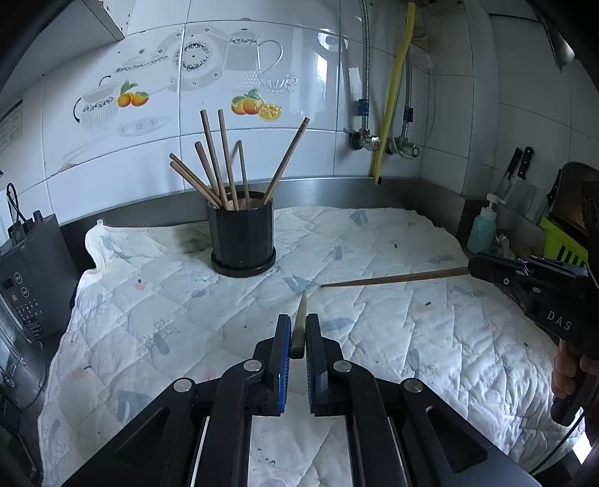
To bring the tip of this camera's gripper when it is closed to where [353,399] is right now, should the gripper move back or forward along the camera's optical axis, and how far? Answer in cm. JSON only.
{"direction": "back", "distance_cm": 6.9}

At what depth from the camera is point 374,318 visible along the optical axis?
0.928 feet

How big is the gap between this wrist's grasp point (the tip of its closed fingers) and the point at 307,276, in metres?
0.23

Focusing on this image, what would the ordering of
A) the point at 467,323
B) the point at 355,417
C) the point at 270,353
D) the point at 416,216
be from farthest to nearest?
the point at 416,216, the point at 467,323, the point at 270,353, the point at 355,417

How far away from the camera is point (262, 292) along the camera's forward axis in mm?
323

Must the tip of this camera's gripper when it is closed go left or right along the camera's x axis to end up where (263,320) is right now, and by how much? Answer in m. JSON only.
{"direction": "left", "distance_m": 0.045}

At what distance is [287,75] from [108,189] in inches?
16.37

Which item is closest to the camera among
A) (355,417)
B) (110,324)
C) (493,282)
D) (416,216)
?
(355,417)

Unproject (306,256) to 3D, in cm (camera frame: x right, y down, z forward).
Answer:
(1.1, -0.7, 41.1)

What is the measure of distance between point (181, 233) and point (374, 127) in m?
0.50

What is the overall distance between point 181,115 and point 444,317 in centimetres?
54.7

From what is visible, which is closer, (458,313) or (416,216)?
(458,313)

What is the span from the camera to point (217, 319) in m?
0.27

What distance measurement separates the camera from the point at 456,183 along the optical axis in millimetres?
505

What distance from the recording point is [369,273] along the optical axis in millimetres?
373

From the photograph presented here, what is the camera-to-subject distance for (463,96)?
1.240 feet

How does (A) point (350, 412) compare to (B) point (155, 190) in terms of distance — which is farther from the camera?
(B) point (155, 190)

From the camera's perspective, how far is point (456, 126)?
438 mm

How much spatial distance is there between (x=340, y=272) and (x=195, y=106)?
39.6cm

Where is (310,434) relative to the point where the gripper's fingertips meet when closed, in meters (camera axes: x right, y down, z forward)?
(0.009, 0.116, 0.028)

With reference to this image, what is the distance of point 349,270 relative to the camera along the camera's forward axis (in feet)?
1.24

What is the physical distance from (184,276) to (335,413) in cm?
34.2

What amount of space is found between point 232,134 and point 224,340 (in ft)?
1.17

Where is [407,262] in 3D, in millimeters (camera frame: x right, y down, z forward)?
(202, 4, 402)

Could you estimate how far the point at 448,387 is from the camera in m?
0.19

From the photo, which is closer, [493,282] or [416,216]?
[493,282]

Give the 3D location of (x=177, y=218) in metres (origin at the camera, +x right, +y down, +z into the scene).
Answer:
(-0.231, -0.080, 0.387)
